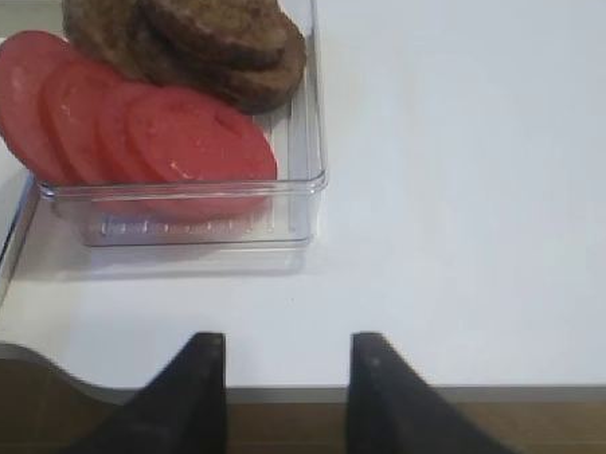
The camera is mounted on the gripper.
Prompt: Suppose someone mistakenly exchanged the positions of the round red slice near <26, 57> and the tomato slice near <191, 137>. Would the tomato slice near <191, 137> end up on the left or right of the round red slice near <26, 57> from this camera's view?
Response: Left

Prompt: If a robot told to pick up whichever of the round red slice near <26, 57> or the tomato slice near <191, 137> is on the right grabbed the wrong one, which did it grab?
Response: The round red slice

